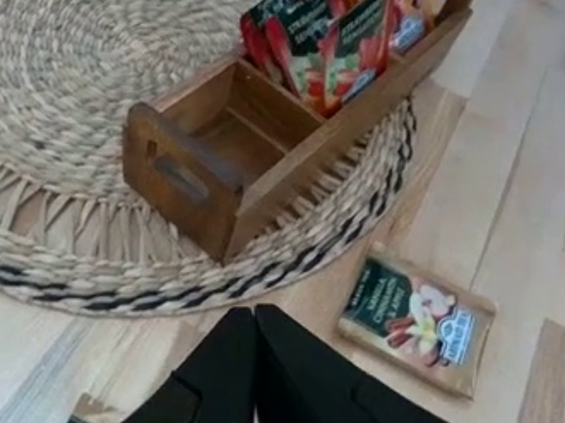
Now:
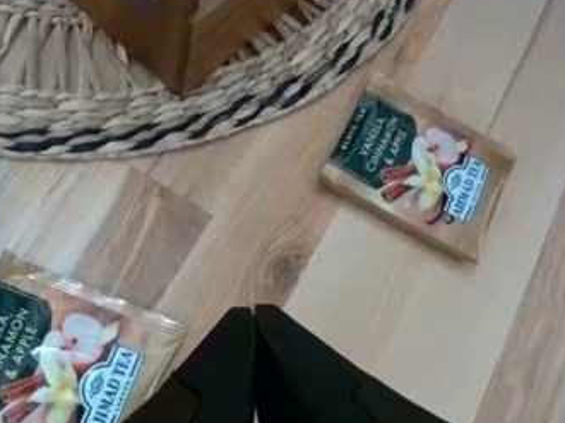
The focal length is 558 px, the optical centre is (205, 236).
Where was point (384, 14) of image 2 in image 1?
[378, 195]
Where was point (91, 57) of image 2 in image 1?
[149, 233]
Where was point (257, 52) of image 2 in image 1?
[280, 227]
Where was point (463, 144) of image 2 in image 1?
[451, 299]
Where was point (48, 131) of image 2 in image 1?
[117, 293]
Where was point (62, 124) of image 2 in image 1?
[128, 287]
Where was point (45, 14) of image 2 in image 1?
[113, 200]
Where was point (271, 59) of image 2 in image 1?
[291, 232]
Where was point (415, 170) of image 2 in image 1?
[413, 321]
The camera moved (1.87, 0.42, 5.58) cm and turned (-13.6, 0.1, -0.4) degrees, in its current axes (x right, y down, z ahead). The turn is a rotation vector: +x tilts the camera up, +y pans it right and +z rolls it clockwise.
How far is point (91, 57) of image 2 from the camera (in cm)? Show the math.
In image 1: (149, 233)
Lens distortion: small
With the camera's turn undone = (149, 233) rotated by (13.6, -0.1, 0.4) degrees = (147, 97)
Shift in x = 147 - 91 = 56 px
Pixels from centre = 147 - 205 = -58 px
Depth = (focal length × move right - pixels from centre × move ahead) / shift = (558 × 1.87 - (-58) × 5.58) / 56 = (1043.46 - (-323.64)) / 56 = 1367.1 / 56 = 24.4 cm
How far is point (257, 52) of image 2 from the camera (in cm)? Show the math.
In image 1: (280, 227)
Lens distortion: small
With the camera's turn undone = (280, 227) rotated by (13.6, -0.1, 0.4) degrees = (282, 92)
Shift in y = 92 - 52 = 40 px
Pixels from centre = 92 - 236 = -144 px
Depth = (focal length × move down - pixels from centre × move ahead) / shift = (558 × 0.42 - (-144) × 5.58) / 40 = (234.36 - (-803.52)) / 40 = 1037.88 / 40 = 25.9 cm
